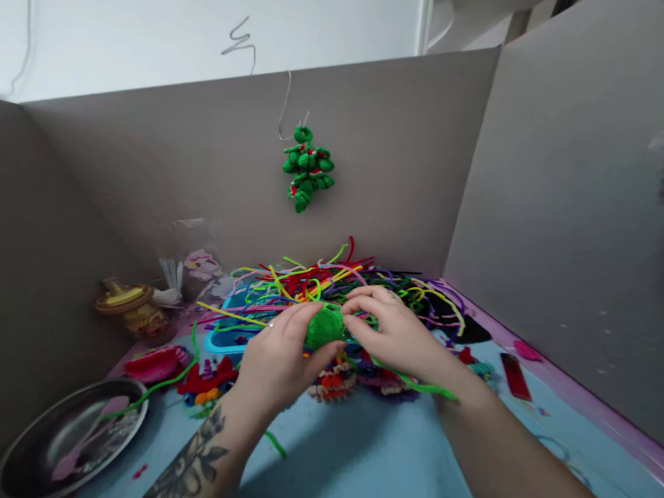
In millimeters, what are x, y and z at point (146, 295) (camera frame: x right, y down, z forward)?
(-366, 122, 391)

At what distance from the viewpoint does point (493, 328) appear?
48.1 centimetres

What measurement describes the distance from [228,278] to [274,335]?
1.275 feet

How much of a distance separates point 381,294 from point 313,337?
0.10m

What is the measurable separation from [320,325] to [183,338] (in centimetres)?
41.7

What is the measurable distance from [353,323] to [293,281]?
0.25 m

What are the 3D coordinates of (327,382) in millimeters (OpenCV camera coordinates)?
(-8, 268, 329)

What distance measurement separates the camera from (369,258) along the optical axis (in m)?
0.54

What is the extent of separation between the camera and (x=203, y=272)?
50.2 cm

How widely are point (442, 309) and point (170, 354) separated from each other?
545 millimetres

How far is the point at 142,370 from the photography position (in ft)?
1.04

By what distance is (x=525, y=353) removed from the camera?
417 millimetres

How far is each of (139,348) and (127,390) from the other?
0.313ft

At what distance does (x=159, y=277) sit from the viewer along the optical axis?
19.48 inches

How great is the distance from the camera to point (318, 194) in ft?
1.73

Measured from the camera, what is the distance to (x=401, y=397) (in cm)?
33.6

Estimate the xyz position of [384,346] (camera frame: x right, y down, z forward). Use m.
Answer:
(0.048, 0.120, 0.208)

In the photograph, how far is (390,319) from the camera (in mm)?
226
